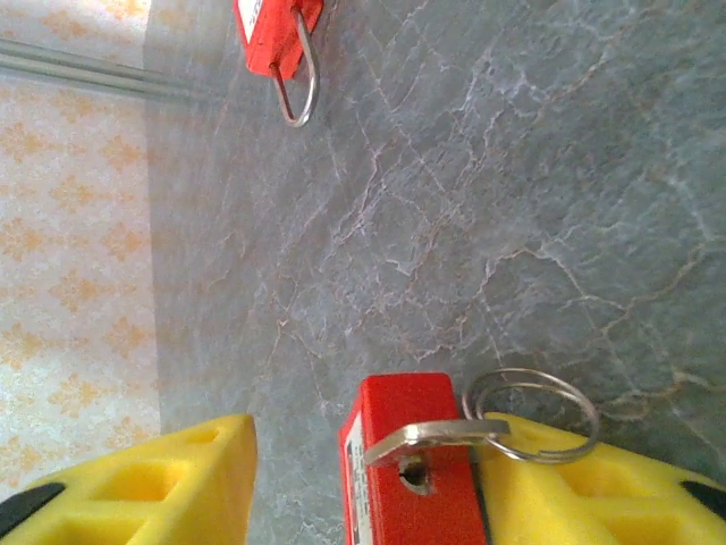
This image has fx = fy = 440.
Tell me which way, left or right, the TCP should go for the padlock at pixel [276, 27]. left
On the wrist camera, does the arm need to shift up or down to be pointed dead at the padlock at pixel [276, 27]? up
